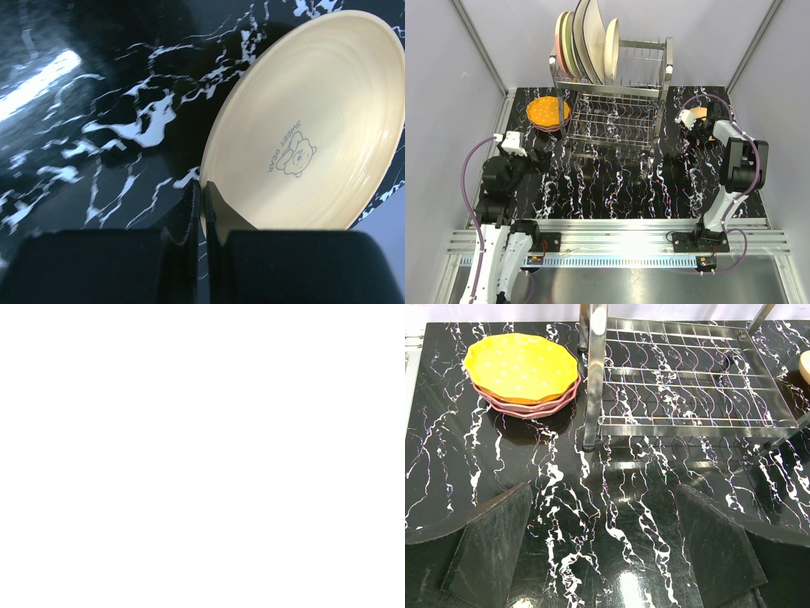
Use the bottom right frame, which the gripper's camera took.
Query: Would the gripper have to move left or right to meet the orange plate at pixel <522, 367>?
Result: left
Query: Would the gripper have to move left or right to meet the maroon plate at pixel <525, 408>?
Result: left
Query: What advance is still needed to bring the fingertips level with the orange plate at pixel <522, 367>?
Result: 343 mm
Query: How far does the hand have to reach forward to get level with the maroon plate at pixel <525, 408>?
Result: 252 mm
